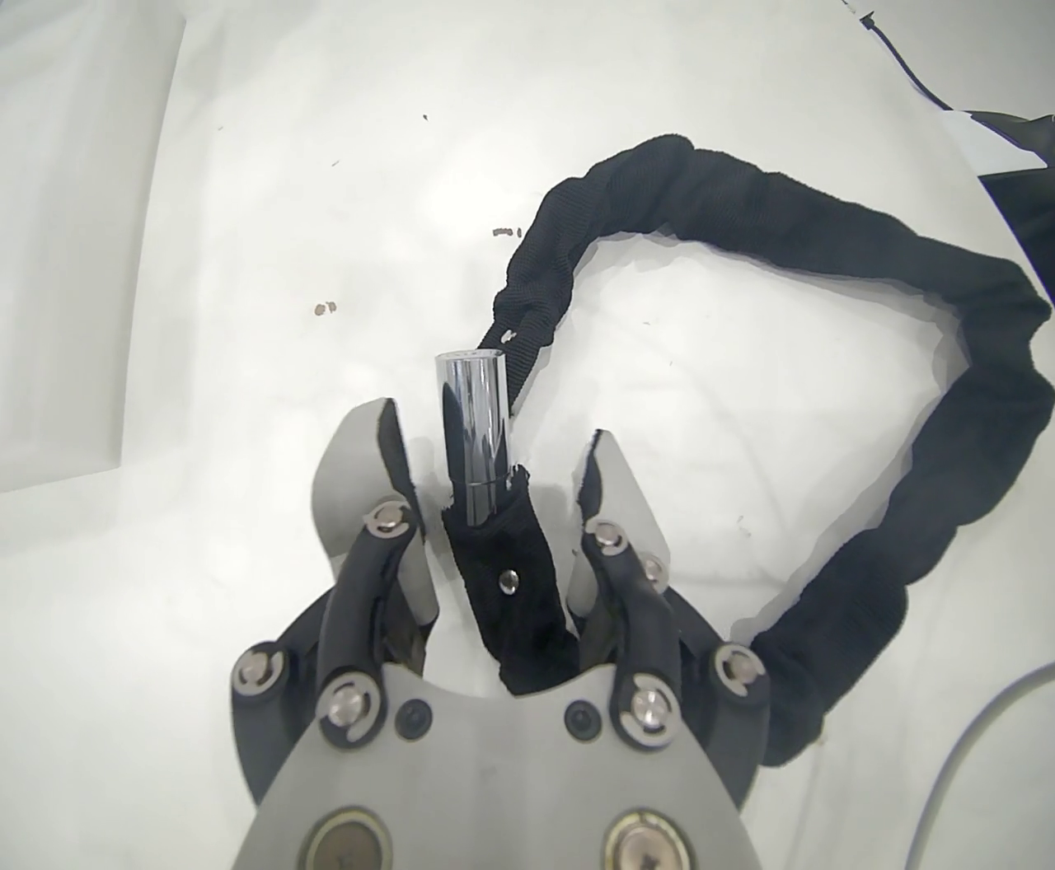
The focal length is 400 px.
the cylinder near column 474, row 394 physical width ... 1.8cm
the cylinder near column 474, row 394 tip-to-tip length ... 4.7cm
